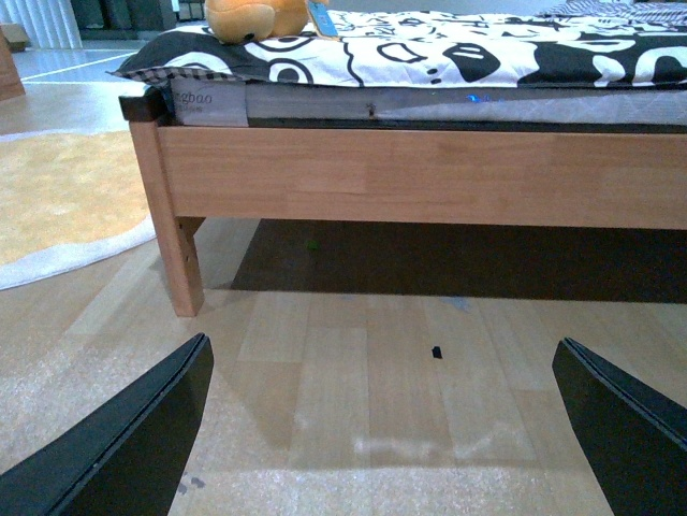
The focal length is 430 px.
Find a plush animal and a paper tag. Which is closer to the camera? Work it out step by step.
Plush animal: pixel (234, 20), depth ≈ 67.5 cm
Paper tag: pixel (320, 27), depth ≈ 76.6 cm
Compare the depths: 67.5 < 76.6
Closer: plush animal
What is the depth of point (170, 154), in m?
0.717
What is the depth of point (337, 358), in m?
0.801
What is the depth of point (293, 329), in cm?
86.9
